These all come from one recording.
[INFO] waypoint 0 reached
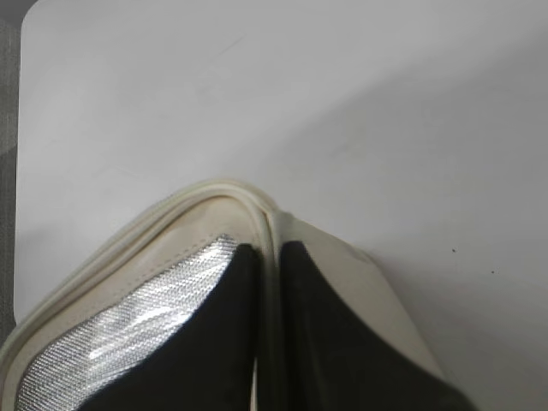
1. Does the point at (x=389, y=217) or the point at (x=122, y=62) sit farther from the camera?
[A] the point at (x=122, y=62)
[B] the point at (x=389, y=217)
[A]
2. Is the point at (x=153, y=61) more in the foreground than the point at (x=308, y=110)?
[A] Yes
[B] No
[B]
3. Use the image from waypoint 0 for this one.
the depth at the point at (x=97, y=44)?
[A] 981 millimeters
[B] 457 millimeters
[B]
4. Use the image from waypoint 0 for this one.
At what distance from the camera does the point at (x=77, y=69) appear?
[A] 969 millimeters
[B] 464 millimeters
[B]
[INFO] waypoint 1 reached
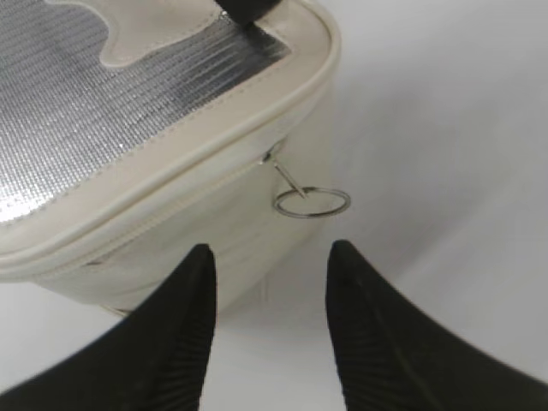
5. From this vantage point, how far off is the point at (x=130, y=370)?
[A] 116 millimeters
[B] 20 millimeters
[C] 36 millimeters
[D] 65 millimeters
[D]
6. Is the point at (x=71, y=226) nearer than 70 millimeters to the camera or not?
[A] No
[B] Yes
[A]
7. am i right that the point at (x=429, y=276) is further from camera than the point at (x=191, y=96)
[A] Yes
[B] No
[A]
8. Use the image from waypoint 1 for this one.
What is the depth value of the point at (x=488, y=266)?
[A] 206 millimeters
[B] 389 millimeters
[A]
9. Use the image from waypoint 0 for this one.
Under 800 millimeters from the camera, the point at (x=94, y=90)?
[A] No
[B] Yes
[B]
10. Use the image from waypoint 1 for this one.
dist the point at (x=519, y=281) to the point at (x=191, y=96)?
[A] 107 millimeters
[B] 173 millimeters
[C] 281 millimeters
[B]
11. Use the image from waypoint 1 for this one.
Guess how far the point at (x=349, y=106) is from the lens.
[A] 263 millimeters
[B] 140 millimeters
[A]
